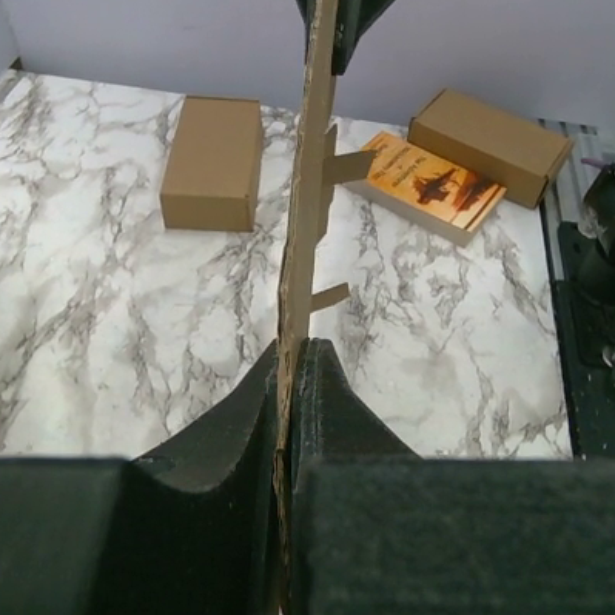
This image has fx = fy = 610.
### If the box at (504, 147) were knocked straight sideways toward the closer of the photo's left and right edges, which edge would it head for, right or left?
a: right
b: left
a

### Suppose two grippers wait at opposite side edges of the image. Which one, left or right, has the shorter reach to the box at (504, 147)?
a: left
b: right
b

